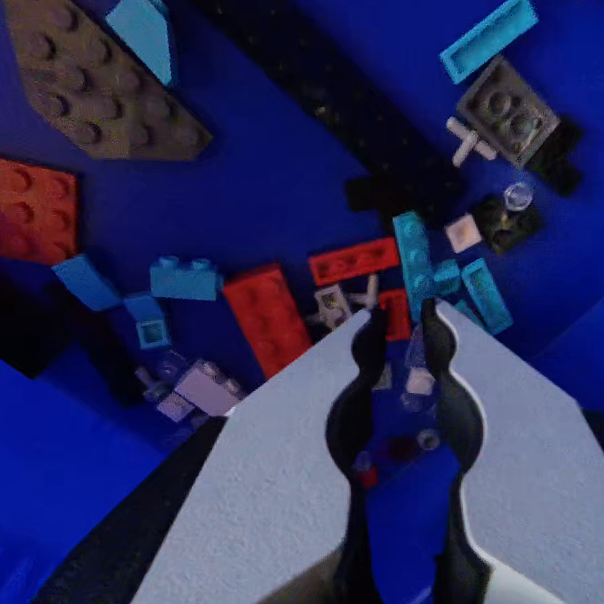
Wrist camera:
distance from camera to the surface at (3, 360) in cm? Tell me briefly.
Estimated at 16.1 centimetres.

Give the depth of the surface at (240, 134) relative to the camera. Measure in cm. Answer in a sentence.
That's 14.8 centimetres.

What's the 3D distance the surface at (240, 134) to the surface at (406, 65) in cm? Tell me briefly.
Just about 4.5 centimetres.

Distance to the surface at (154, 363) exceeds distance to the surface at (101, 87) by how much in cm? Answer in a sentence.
The gap is 2.8 centimetres.

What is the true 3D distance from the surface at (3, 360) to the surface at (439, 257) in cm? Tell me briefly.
Approximately 12.1 centimetres.

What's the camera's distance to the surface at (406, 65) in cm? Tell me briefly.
Depth: 14.1 centimetres.

